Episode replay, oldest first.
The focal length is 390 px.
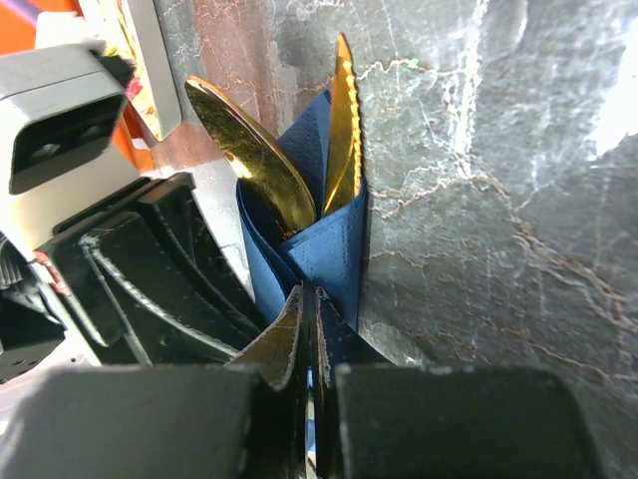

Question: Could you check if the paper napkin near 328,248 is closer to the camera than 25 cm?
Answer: yes

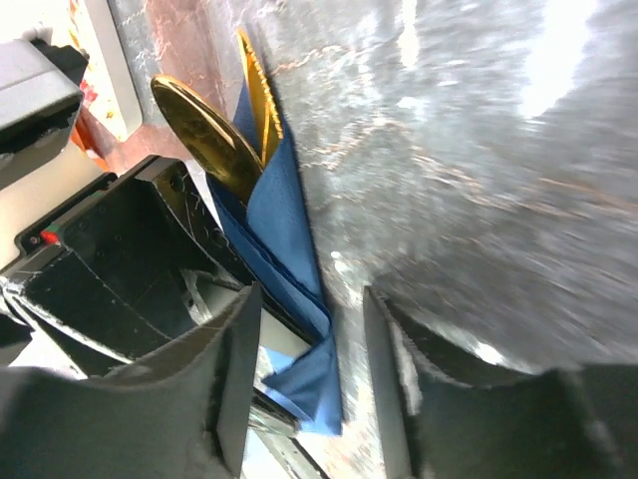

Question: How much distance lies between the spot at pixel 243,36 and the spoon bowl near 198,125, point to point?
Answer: 4.2 cm

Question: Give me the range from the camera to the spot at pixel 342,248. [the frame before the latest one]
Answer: 12.0 cm

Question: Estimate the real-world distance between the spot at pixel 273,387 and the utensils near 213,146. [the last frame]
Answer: 11.5 cm

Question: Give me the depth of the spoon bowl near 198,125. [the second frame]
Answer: 16.2 cm

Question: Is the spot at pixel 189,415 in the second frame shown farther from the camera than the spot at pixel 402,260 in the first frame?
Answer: no

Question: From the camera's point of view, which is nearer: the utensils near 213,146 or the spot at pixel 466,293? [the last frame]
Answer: the spot at pixel 466,293

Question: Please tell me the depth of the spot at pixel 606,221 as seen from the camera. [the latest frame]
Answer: 7.5 cm

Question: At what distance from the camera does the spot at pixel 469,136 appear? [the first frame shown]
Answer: 7.0 cm

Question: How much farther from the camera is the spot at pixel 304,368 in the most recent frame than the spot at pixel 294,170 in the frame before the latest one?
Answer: 6.5 cm

